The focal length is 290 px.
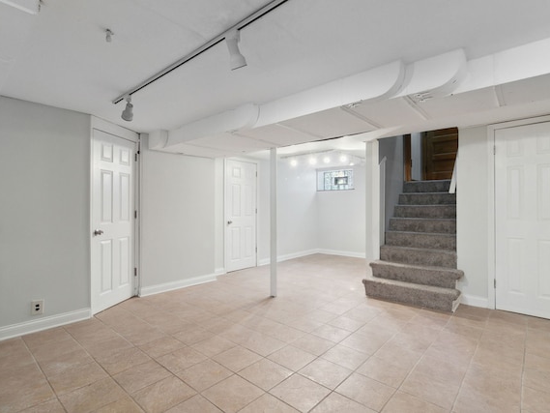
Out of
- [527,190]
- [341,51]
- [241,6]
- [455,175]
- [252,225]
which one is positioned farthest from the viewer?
[252,225]

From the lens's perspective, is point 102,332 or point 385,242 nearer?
point 102,332

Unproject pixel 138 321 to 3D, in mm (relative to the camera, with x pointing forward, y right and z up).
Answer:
(3269, -1528, -1288)

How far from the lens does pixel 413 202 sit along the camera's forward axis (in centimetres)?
514

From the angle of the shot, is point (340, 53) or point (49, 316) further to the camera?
point (49, 316)

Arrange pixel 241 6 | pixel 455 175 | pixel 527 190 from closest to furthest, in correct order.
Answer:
pixel 241 6, pixel 527 190, pixel 455 175

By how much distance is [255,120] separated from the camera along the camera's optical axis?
302 centimetres

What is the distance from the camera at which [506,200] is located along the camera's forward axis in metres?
3.53

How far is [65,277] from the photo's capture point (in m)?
3.22

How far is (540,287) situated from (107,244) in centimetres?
514

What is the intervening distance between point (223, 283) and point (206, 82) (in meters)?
3.34

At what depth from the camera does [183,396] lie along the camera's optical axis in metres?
1.98

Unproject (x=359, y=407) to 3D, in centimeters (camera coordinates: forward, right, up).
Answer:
(186, 53, -127)

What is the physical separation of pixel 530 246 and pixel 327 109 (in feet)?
9.66

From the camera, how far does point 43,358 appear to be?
2.47 meters

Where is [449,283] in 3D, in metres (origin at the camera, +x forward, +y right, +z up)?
(3.72, 2.21, -0.98)

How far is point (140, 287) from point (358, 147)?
408cm

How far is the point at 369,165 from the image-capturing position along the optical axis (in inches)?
174

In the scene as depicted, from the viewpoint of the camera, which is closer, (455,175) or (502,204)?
(502,204)

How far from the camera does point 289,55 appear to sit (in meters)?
2.02

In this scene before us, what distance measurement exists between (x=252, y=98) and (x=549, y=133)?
10.8 ft

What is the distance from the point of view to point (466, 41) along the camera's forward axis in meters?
1.87

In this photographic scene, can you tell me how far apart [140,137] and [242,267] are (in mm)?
3086
